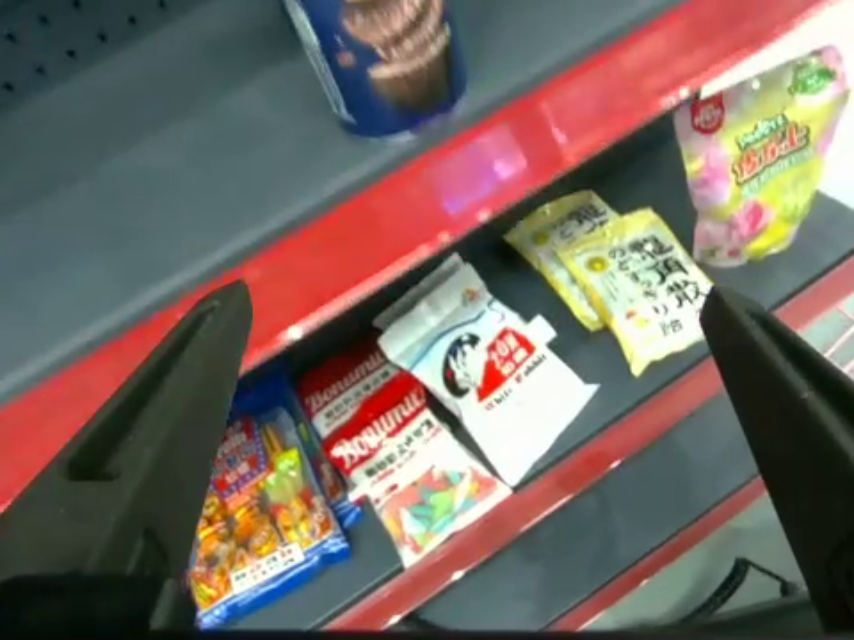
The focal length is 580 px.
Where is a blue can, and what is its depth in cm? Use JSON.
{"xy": [379, 45], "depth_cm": 21.9}
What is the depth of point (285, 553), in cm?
56.1
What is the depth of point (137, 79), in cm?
38.2
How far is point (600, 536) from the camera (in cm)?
90.0
